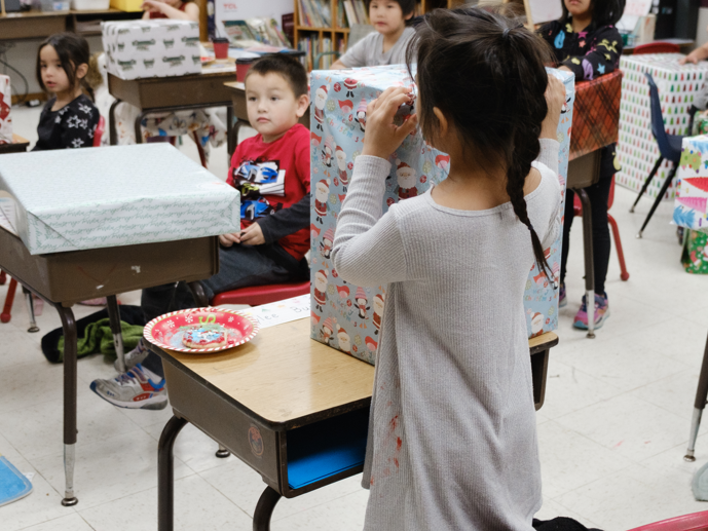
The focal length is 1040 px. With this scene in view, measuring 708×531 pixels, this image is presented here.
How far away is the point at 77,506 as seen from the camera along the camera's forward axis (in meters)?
2.74

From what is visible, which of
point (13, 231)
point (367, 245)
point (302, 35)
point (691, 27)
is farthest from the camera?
point (302, 35)

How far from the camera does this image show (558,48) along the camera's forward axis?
12.2ft

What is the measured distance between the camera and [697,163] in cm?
264

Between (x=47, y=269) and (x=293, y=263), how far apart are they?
2.60 ft

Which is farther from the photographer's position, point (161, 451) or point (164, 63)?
point (164, 63)

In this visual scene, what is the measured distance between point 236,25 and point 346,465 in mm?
6703

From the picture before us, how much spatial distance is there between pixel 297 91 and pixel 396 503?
195 centimetres

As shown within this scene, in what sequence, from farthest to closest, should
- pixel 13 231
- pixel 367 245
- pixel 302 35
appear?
pixel 302 35, pixel 13 231, pixel 367 245

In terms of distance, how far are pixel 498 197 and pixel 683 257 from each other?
3.37m

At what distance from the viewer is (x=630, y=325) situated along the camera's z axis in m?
3.92

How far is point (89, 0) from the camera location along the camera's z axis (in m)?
7.89

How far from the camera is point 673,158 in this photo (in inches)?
186

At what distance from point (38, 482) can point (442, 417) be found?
5.59ft

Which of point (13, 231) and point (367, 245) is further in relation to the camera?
point (13, 231)

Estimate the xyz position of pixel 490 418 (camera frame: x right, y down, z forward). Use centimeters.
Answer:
(20, 22, 152)

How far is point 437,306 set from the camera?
1.49 meters

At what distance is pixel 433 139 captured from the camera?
1.48 metres

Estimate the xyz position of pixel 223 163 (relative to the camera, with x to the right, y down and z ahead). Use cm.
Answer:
(-76, -60, 614)

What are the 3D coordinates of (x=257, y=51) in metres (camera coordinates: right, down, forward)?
(-0.54, -1.19, 5.77)

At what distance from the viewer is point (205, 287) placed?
3027 millimetres

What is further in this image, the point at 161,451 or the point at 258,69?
the point at 258,69

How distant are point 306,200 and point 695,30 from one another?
470 centimetres
